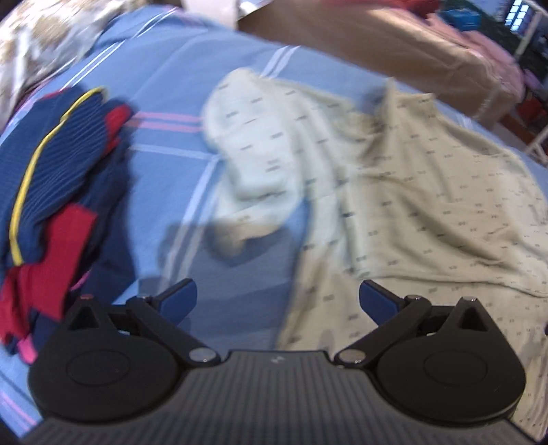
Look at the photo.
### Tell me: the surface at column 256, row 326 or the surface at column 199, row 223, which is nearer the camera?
the surface at column 256, row 326

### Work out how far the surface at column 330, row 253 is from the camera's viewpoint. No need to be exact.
8 inches

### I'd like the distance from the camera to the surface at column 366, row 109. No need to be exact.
11 inches

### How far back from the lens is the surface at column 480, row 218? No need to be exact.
9 inches

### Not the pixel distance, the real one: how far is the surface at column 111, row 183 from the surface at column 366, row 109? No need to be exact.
11 inches

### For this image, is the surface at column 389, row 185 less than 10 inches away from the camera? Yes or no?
yes

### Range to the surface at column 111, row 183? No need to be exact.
7 inches

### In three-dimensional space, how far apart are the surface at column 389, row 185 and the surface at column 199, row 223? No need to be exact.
7 inches

